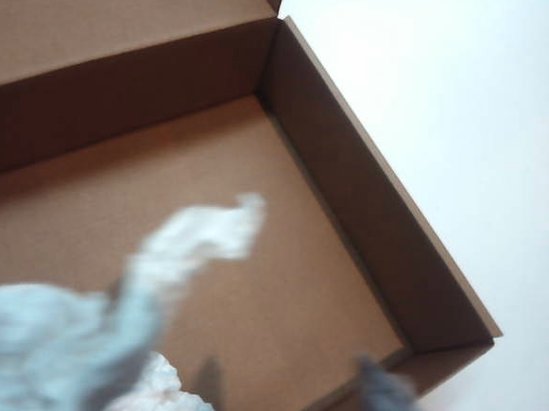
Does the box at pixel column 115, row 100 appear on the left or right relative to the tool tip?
left
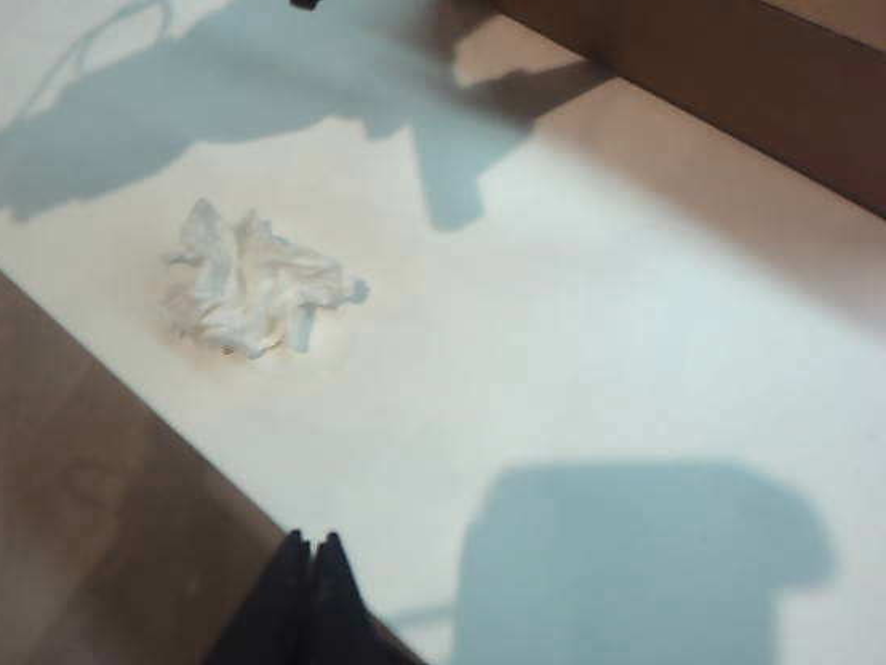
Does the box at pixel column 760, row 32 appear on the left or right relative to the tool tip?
right
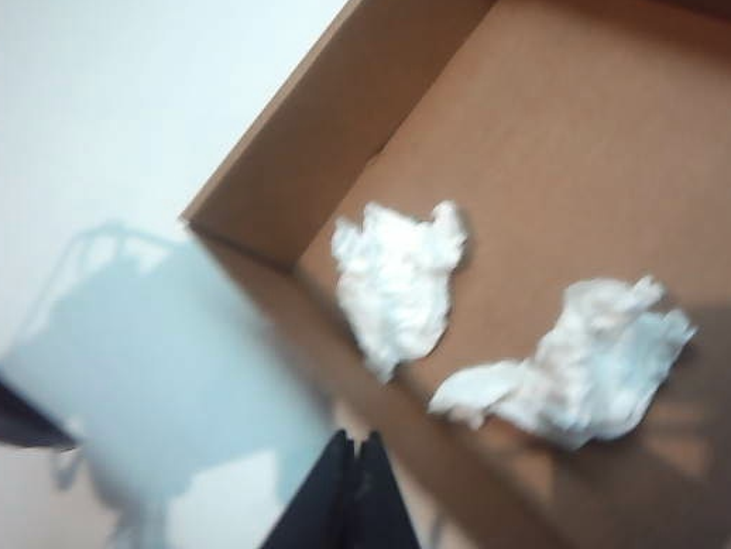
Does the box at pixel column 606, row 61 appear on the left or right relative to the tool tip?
right
